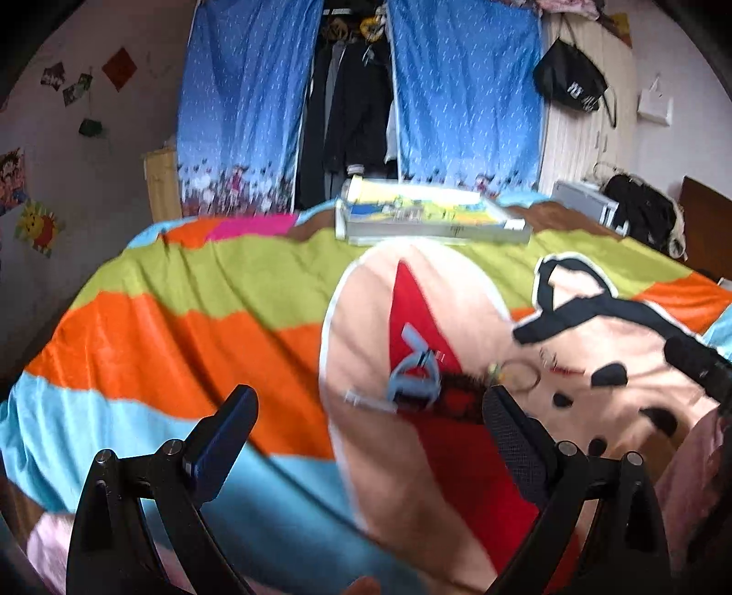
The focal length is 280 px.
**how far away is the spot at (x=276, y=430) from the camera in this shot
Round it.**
22 centimeters.

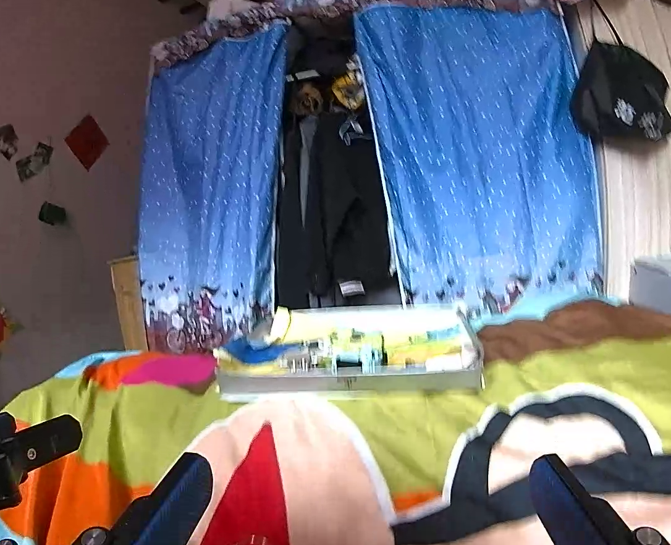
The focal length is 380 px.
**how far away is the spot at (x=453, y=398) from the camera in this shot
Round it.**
41 centimeters.

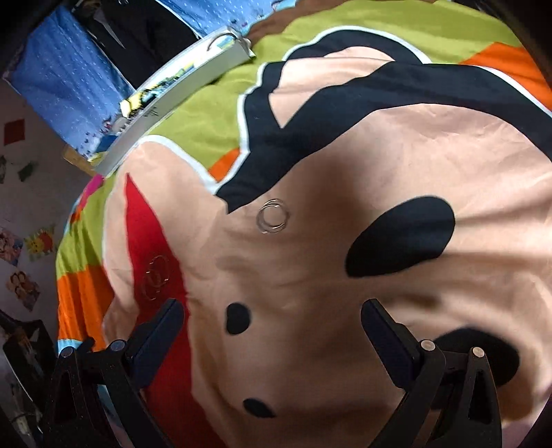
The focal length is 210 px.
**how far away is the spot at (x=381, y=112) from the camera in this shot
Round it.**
15 centimeters.

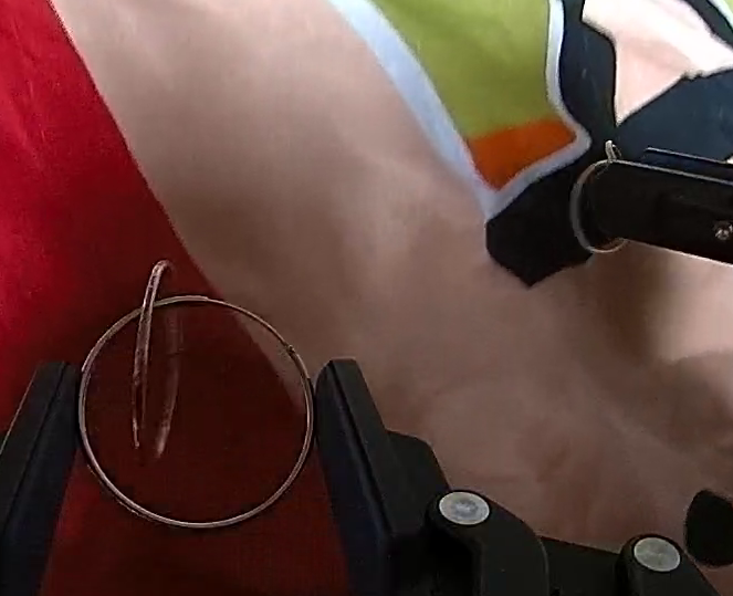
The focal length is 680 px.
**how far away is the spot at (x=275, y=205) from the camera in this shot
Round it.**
21 centimeters.

